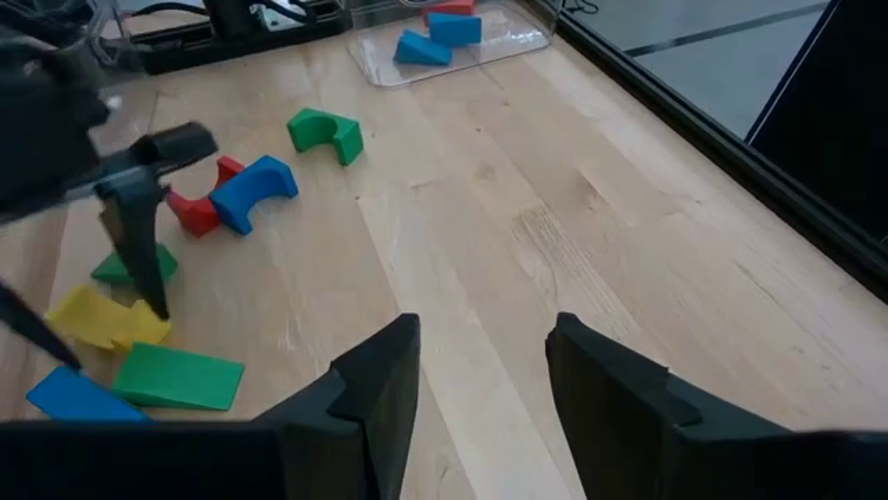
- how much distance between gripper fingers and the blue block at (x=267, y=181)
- ~31.7 cm.
